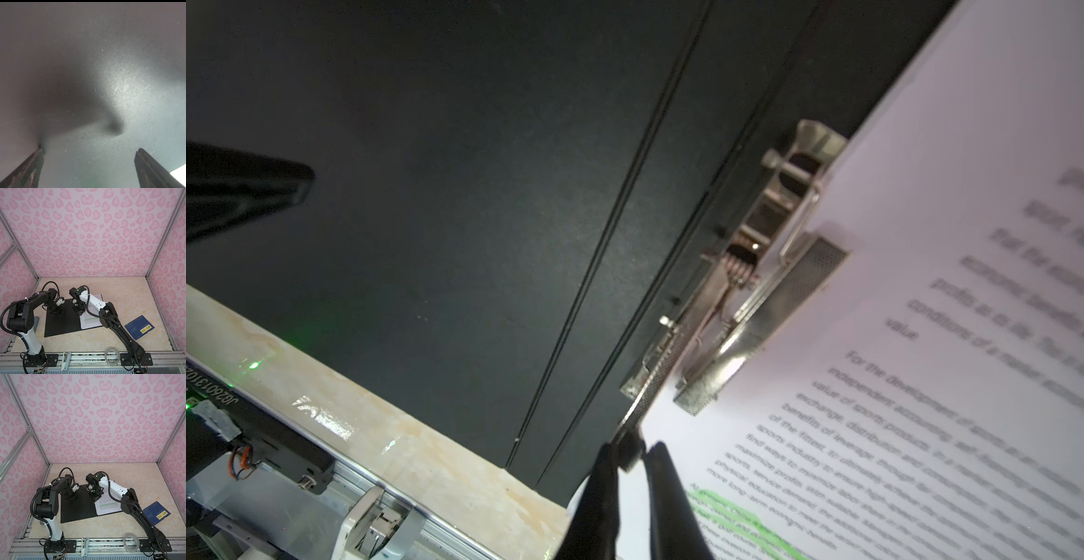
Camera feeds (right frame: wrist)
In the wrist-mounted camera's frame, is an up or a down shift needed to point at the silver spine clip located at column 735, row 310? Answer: It's up.
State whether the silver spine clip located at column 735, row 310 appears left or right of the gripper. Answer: Right, I think.
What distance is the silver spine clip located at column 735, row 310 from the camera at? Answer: That's 8.9 centimeters.
